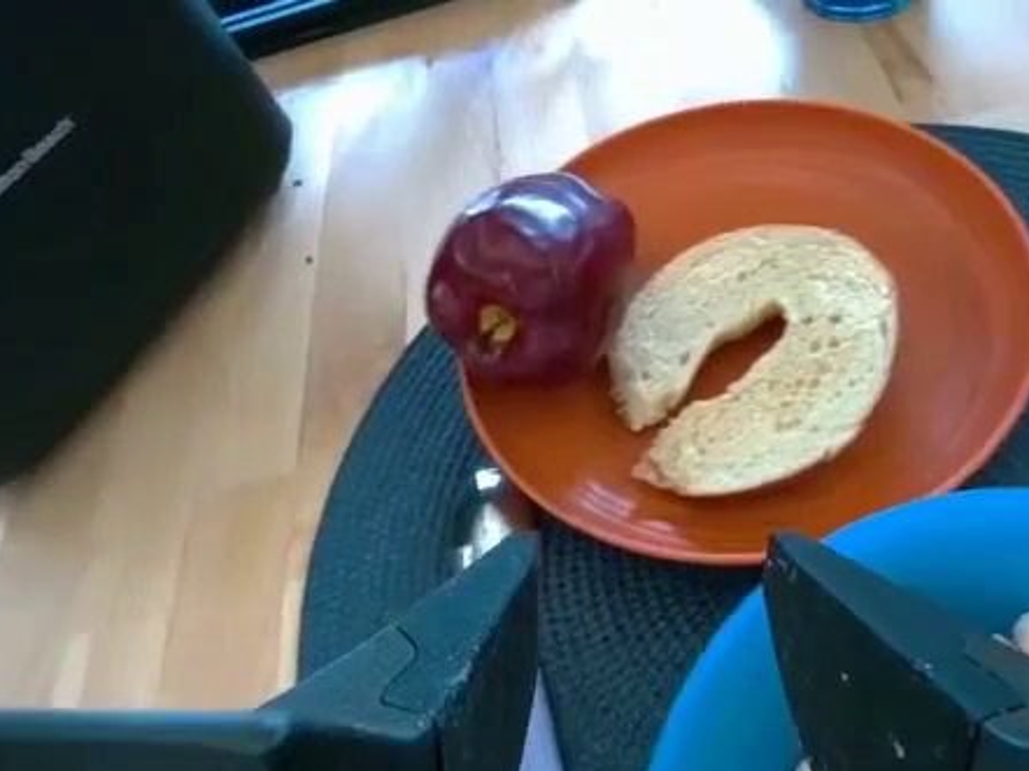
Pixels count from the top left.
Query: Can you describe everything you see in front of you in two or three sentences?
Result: An orange plate holding a dark red apple and a pale, bagel-like piece of bread with a gap in it sits on a dark woven placemat on a light wooden table. A shiny utensil lies partly hidden on the mat, and part of a blue bowl shows at the lower right. A large black object stands at the upper left, and two dark gripper fingers reach in from the bottom.
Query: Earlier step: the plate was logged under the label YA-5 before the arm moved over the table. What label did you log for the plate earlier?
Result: The plate was logged under the label YA-5.
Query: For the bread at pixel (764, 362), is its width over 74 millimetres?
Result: yes
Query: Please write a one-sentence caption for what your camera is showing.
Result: A robot gripper hovers over a table set with an apple and a piece of bread on an orange plate.
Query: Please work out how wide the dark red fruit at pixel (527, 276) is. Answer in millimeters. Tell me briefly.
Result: The dark red fruit at pixel (527, 276): about 60 millimetres.
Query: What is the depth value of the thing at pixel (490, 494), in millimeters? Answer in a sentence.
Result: I'd say 275 millimetres.
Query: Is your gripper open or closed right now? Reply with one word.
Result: Open
